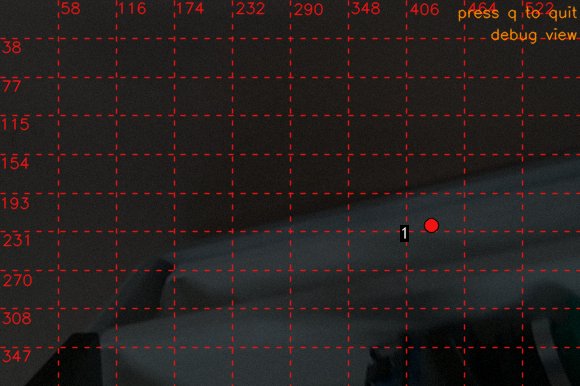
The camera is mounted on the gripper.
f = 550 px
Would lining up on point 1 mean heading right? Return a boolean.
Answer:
True
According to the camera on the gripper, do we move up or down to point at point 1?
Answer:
Up.
